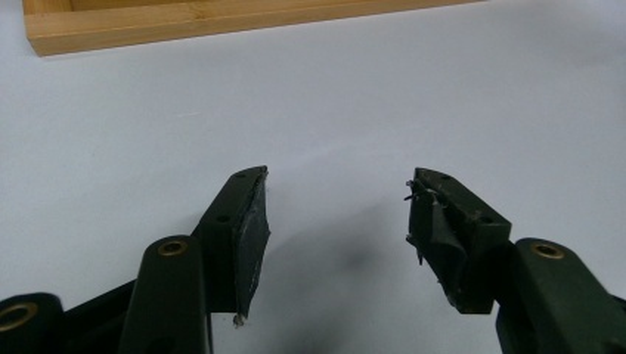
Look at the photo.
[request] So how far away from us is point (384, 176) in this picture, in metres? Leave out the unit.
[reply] 0.146
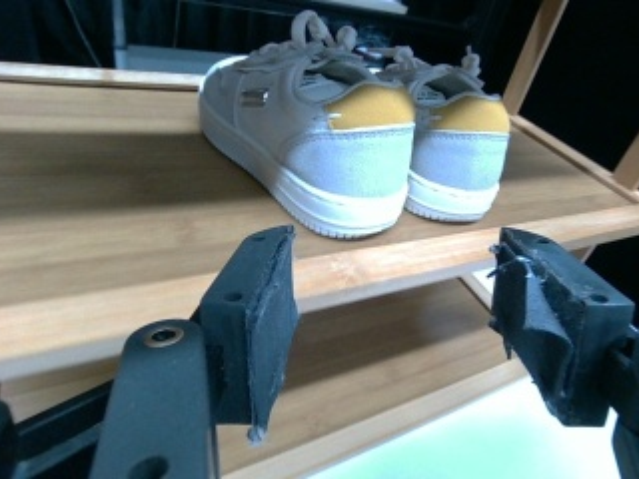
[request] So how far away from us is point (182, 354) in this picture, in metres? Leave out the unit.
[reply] 0.066
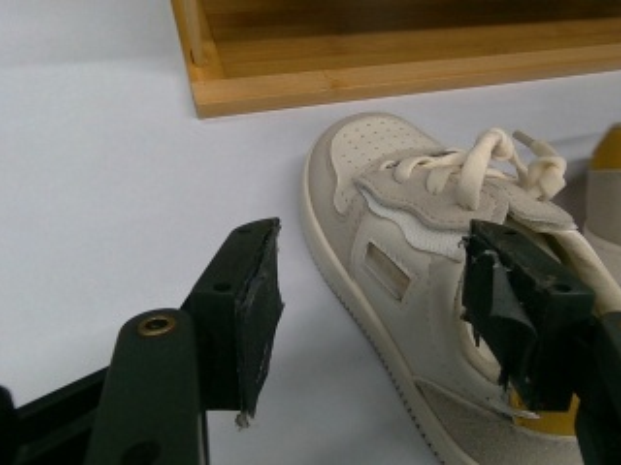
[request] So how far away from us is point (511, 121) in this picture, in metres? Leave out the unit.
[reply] 0.258
